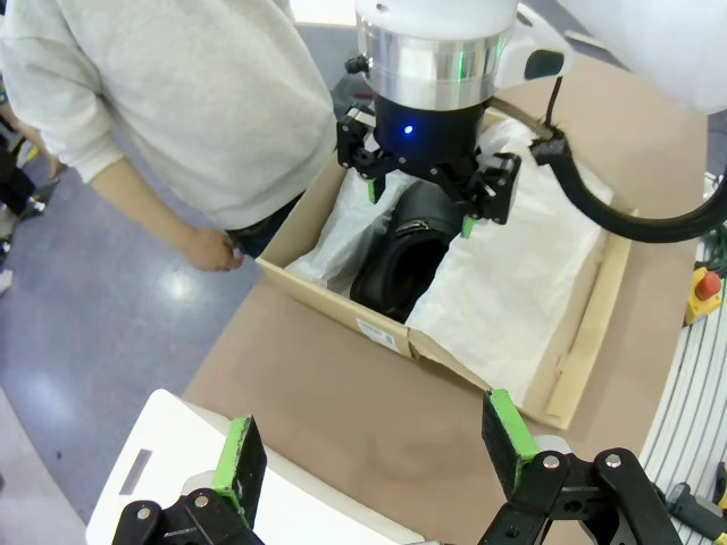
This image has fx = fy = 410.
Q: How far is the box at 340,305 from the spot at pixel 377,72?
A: 0.288 meters.
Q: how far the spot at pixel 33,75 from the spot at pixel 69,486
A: 2.034 meters.
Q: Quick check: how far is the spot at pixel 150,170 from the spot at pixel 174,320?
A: 1.063 meters.
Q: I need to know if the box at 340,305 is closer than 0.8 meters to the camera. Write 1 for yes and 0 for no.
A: 1
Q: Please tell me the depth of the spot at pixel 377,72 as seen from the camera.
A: 0.207 meters.
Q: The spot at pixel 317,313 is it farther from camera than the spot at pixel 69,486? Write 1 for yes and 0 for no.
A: 0
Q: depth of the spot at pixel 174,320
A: 1.753 meters.
